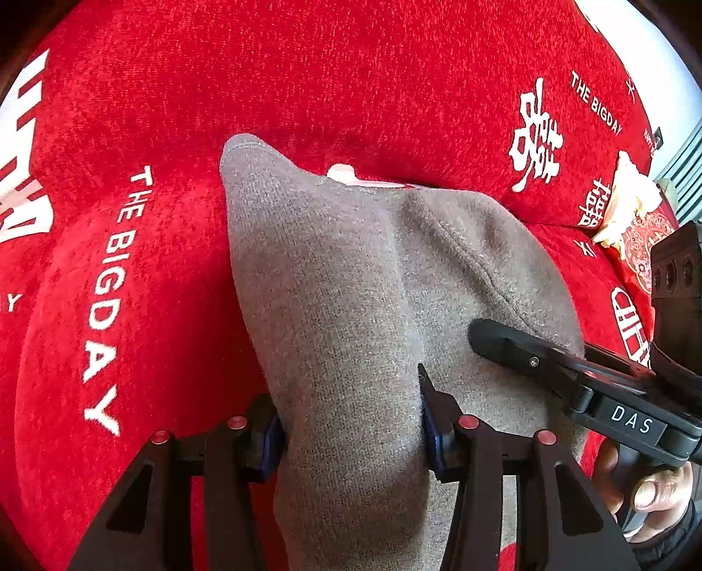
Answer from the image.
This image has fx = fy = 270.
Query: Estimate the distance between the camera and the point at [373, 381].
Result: 3.4 in.
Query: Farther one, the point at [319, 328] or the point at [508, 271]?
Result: The point at [508, 271].
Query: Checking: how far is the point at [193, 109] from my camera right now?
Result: 7.1 in.
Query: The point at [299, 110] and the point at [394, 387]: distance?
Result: 10.3 in.
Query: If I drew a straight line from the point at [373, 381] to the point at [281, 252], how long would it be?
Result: 2.4 in.
